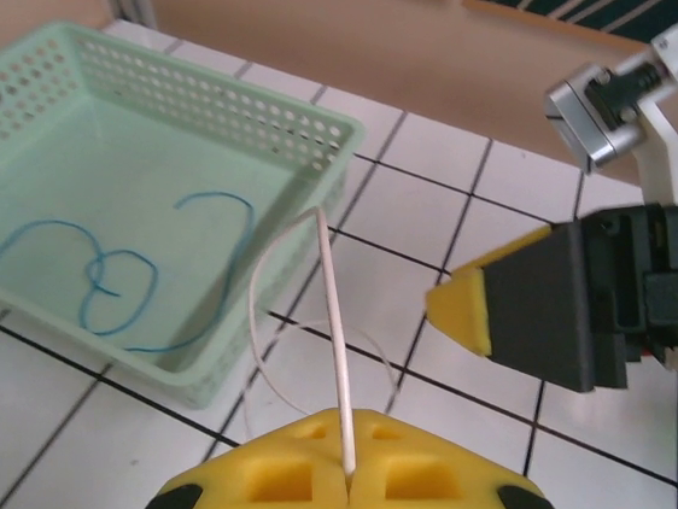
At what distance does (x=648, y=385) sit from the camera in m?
0.362

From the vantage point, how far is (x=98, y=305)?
0.375 m

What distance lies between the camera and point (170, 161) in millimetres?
470

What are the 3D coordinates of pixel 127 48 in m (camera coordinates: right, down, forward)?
(-0.200, -0.194, 0.450)

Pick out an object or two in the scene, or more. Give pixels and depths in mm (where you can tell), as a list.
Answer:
- white cable (333, 328)
- mint basket (261, 117): 443 mm

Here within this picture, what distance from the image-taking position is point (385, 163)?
19.26 inches

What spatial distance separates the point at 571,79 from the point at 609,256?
8.2cm

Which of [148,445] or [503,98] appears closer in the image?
[148,445]

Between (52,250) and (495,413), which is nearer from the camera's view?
(495,413)

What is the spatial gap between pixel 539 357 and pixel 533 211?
32.3 centimetres

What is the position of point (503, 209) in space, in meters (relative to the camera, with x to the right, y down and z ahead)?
(0.160, -0.044, 0.462)

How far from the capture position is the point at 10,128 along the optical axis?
45.1 cm

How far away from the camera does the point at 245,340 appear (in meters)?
0.351

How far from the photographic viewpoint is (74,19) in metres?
0.605

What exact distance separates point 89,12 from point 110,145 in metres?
0.267

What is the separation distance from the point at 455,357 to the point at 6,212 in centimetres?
40.7

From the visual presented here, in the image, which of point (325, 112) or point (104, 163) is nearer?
point (325, 112)

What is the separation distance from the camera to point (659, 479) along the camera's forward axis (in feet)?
1.068
